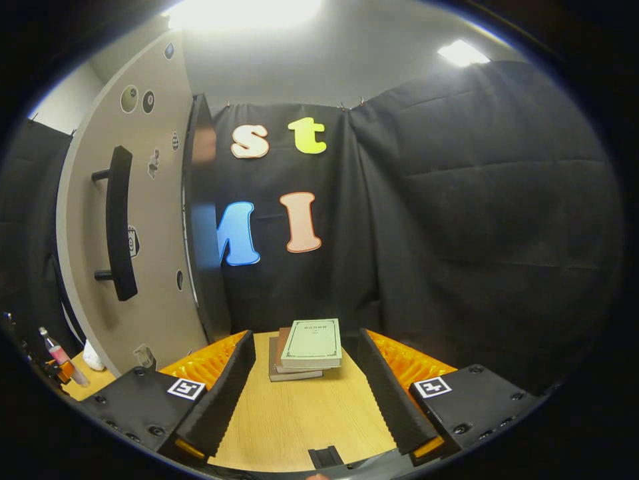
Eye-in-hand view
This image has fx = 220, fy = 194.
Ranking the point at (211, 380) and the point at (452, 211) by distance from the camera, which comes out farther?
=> The point at (452, 211).
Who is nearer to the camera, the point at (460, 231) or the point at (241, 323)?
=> The point at (460, 231).
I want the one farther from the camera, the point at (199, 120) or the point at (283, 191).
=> The point at (283, 191).
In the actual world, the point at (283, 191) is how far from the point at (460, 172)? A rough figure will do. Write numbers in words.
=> Seventy centimetres.
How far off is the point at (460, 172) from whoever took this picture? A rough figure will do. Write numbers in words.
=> Fifty-nine centimetres.
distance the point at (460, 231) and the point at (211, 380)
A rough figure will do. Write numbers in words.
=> Seventy-nine centimetres.
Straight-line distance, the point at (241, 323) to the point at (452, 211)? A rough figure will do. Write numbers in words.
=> Ninety-seven centimetres.
